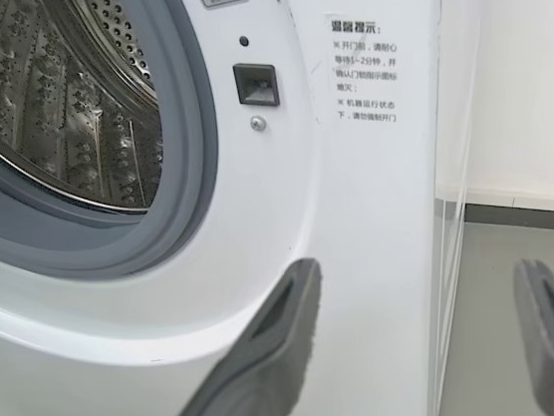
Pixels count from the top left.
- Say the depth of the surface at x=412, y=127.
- 23.6 cm.
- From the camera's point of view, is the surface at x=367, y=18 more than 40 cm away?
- No.
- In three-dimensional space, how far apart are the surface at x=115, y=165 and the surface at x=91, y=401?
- 32.0 cm.
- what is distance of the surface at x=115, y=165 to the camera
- 73.0 cm.
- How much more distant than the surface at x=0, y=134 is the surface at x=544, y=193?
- 15.3 cm.
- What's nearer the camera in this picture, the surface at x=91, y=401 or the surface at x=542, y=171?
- The surface at x=91, y=401.
